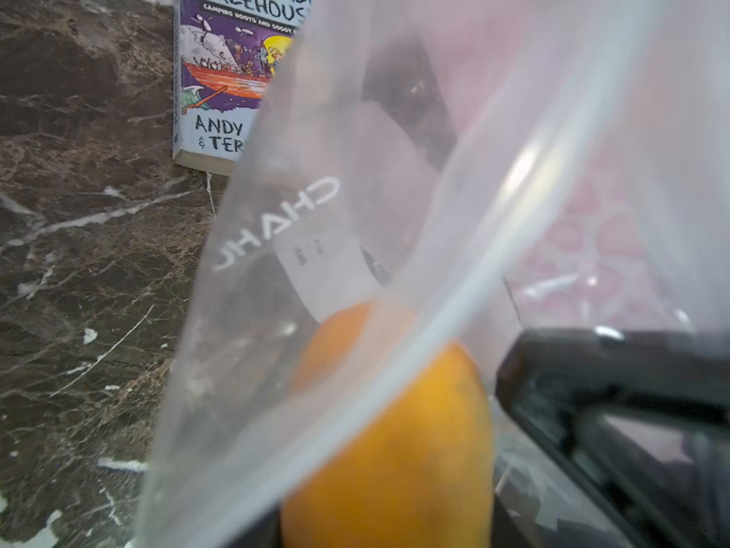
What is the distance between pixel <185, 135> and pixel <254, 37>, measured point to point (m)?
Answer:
I get 0.118 m.
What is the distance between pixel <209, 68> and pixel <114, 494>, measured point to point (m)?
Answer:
I get 0.286 m.
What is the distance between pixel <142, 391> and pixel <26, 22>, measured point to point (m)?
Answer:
I get 0.237 m.
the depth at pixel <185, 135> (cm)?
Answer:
23.0 cm, roughly.
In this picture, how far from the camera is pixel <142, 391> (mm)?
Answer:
It's 205 mm away.
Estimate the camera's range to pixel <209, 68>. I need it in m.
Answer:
Its depth is about 0.250 m.
